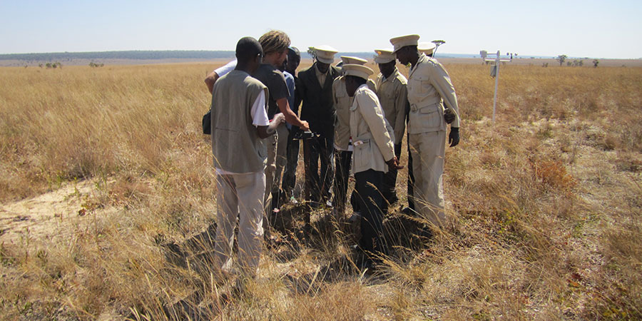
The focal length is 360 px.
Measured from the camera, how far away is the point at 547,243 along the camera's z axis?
10.7ft

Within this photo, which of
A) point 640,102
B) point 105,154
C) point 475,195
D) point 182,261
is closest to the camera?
point 182,261

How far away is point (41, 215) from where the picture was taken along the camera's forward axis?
13.6 feet

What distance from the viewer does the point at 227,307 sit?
2463 mm

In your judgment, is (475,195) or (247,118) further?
(475,195)

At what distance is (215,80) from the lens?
3357mm

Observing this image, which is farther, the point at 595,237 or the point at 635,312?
the point at 595,237

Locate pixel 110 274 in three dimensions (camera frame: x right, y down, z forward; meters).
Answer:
(-1.61, 0.87, 2.78)

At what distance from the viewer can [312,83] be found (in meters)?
4.29

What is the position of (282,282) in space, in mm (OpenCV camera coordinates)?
(-304, 956, 2840)

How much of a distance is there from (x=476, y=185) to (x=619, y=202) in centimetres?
150

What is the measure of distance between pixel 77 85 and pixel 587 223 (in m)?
15.0

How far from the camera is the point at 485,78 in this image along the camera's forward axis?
61.9 ft

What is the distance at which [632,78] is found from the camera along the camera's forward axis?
18969 millimetres

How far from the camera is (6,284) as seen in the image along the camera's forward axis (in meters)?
2.78

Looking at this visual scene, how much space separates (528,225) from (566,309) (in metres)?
1.08

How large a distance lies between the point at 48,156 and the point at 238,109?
4.77 meters

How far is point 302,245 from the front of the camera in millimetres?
3666

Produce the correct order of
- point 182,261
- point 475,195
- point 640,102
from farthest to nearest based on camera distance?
point 640,102
point 475,195
point 182,261

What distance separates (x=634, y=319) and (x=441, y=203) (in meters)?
1.68

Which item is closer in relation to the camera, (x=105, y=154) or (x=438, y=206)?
(x=438, y=206)

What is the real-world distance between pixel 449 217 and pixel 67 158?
551 centimetres

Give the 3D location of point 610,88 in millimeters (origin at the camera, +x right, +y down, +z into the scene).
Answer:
(11183, -2799, 14055)
